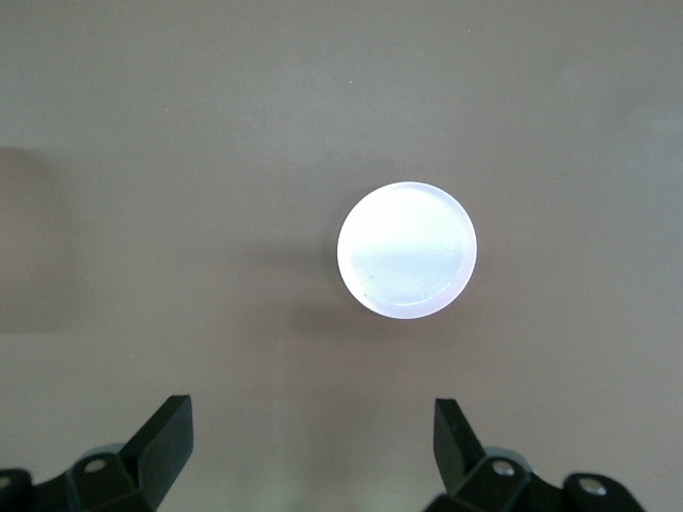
Prompt: I want to know how far the surface at <388, 136> is from the camera. No need to be exact.
Response: around 54 centimeters

Prompt: Could you work out the distance between the surface at <247, 427> and the surface at <367, 210>? No need to be exact.
Response: around 37 centimeters

Prompt: Any idea how far the surface at <263, 152> is from the surface at <486, 216>? No need to be exact.
Response: around 31 centimeters

Prompt: Let me check the distance from the surface at <388, 136> to the surface at <196, 224>. No need to be exact.
Response: around 28 centimeters

Prompt: Estimate the camera's range to the surface at <247, 427>. No need to be exact.
Response: around 62 centimeters

Prompt: What distance is the surface at <263, 152> from the camera at? No need to be exact.
Response: around 54 centimeters

